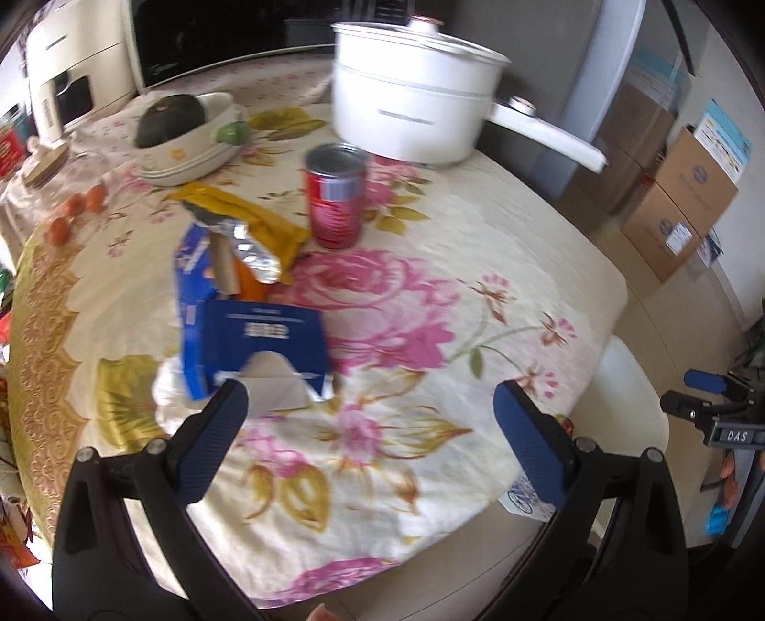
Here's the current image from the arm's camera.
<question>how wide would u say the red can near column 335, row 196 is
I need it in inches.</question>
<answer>The physical width of the red can near column 335, row 196 comes out to 1.8in.</answer>
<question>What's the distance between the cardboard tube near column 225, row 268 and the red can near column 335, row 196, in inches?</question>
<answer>The 3D distance between the cardboard tube near column 225, row 268 and the red can near column 335, row 196 comes to 3.8in.</answer>
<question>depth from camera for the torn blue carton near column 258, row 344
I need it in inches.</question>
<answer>The torn blue carton near column 258, row 344 lies at roughly 6.9in from the camera.</answer>
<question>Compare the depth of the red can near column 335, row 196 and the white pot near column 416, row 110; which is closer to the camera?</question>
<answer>For the red can near column 335, row 196 versus the white pot near column 416, row 110, closer to the camera is the red can.</answer>
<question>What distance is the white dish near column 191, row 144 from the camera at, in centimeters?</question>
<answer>The white dish near column 191, row 144 has a depth from the camera of 25.5cm.</answer>
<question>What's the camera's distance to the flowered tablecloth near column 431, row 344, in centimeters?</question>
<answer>In this image, the depth of the flowered tablecloth near column 431, row 344 is roughly 22.0cm.</answer>
